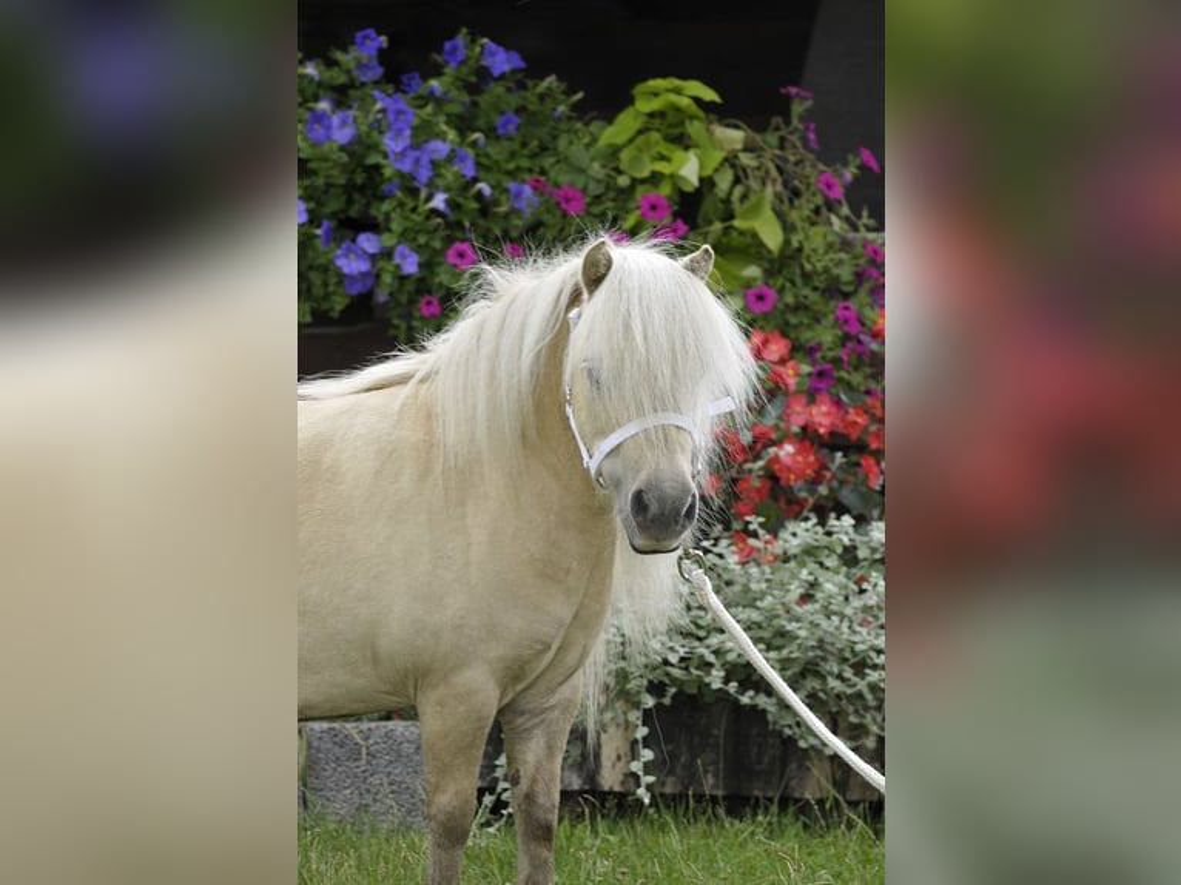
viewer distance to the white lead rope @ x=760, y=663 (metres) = 2.8
